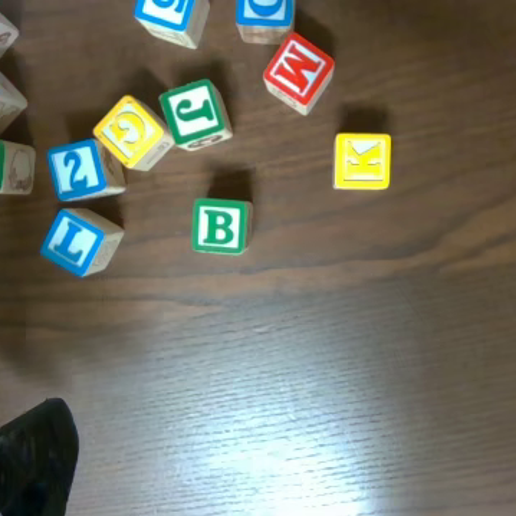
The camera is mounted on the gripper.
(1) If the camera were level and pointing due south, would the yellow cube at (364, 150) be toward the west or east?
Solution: west
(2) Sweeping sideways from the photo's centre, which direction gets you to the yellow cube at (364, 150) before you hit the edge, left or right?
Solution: right
